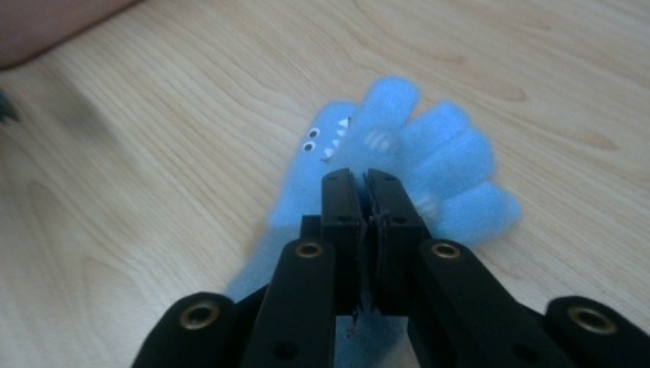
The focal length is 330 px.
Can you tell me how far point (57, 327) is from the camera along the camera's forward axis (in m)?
0.140

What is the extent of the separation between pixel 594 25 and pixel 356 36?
155mm

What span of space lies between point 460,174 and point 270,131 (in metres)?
0.100

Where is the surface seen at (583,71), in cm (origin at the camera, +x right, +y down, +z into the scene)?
(15.5, -6.7, 19.7)

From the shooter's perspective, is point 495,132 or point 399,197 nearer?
point 399,197

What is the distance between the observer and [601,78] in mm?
194

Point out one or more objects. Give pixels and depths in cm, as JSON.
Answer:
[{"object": "blue monster glove", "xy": [399, 164], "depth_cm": 14.6}]

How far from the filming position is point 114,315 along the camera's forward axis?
5.60 inches

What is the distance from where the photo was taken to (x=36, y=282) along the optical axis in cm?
14.9

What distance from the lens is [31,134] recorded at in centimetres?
18.8

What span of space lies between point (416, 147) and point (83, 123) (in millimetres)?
186

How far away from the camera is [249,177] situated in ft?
0.561

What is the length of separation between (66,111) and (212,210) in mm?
116

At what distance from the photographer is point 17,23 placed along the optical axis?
198 millimetres

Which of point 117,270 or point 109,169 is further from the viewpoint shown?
point 109,169

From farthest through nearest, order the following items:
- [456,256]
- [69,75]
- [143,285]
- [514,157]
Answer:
[69,75]
[514,157]
[143,285]
[456,256]

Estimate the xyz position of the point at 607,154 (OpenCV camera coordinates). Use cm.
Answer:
(14.6, -1.5, 17.1)

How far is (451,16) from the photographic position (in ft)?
0.732
